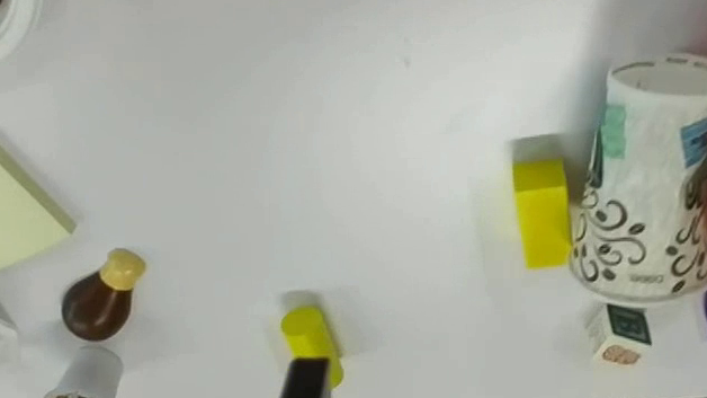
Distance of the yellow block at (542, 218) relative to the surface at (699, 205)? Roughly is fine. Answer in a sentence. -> The real-world distance between the surface at (699, 205) and the yellow block at (542, 218) is approximately 9 centimetres.
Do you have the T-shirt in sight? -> No
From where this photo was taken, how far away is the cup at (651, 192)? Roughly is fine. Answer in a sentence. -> In this image, the depth of the cup at (651, 192) is roughly 40 centimetres.
